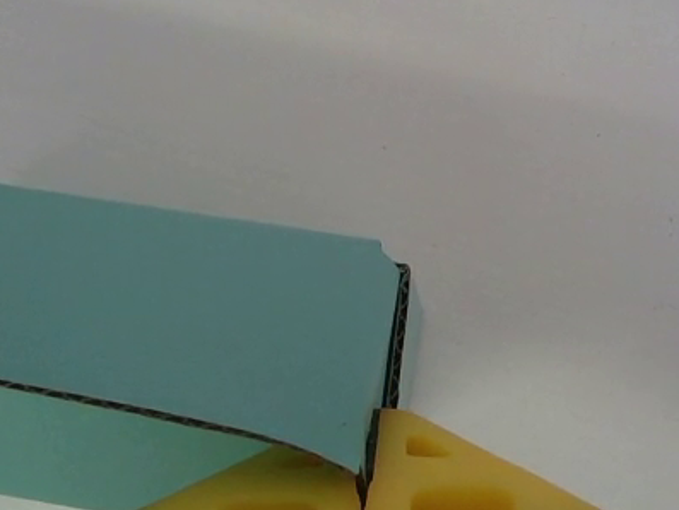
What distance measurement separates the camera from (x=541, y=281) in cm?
19.8

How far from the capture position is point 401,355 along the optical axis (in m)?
0.196

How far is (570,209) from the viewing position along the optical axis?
20.0cm

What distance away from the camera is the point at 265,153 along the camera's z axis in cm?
21.4

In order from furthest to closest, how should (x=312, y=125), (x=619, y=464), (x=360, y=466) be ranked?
(x=312, y=125) → (x=619, y=464) → (x=360, y=466)

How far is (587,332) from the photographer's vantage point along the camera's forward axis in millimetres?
194

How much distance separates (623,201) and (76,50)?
187 millimetres

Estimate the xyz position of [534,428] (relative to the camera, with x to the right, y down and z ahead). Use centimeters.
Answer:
(5.5, 4.9, 19.2)

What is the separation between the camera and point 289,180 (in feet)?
0.694

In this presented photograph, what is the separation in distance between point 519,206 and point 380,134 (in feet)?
0.159

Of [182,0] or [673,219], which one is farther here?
[182,0]

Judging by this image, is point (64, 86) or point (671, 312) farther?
point (64, 86)

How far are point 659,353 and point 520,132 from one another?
76mm

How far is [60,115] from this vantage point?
224 mm

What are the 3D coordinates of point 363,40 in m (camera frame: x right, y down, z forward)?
(0.008, -0.071, 0.216)

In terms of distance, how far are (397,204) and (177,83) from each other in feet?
0.279

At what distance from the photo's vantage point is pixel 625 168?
0.200 m
